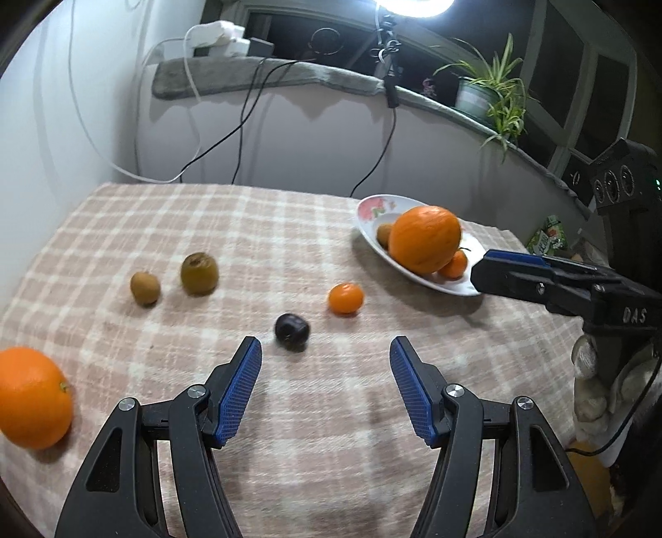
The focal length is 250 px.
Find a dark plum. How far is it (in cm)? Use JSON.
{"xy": [293, 330], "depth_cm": 16.3}
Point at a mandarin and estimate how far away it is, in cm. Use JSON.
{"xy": [345, 297], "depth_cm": 19.8}
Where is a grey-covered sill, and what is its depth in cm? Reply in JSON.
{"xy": [289, 75], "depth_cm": 34.0}
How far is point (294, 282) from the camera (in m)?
0.222
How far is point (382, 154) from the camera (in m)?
0.481
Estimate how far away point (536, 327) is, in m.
0.246
